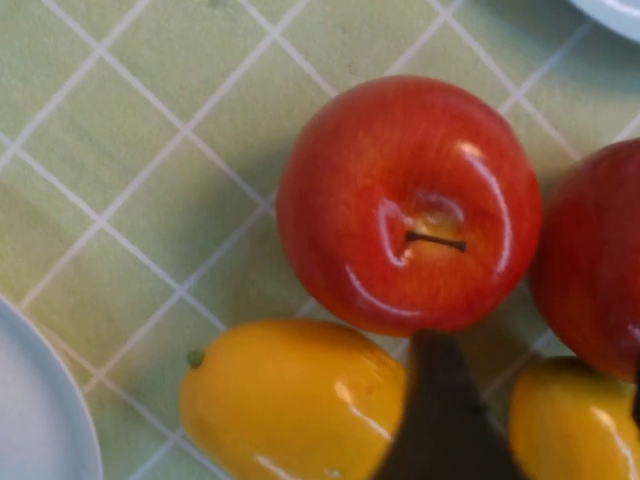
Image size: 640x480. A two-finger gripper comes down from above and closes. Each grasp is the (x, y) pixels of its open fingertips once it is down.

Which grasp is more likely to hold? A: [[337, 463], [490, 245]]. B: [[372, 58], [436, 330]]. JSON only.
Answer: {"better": "B", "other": "finger_hits_object"}

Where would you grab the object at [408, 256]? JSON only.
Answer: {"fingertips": [[320, 320], [479, 81]]}

